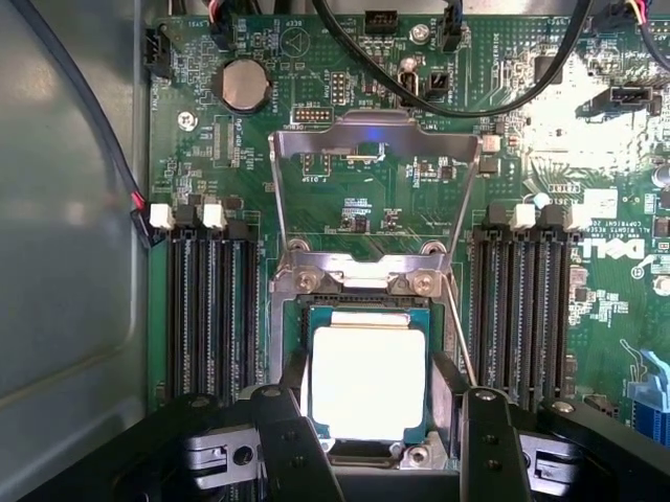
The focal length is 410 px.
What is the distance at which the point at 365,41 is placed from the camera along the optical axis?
0.17m

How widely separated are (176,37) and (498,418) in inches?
7.25

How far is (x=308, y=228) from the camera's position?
0.17m

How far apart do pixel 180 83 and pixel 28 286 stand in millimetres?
103

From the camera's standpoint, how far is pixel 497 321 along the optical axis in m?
0.17

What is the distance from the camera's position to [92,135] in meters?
0.14

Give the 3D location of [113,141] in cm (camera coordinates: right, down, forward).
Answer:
(-8.0, -4.1, 14.8)

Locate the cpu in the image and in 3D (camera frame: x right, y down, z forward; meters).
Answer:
(369, 383), at (0.012, 0.045, 0.146)

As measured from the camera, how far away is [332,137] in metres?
0.12

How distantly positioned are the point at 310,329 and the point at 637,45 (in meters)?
0.17

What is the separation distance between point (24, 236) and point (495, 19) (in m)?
0.18

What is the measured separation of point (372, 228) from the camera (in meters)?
0.17

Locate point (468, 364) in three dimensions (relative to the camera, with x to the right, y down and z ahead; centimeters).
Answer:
(5.5, 4.4, 16.7)

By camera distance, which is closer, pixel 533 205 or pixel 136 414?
pixel 533 205

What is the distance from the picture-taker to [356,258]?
17.1 centimetres

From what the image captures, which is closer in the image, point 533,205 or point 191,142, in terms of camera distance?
point 533,205

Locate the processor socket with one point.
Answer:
(366,304)

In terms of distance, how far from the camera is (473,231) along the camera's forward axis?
167 mm
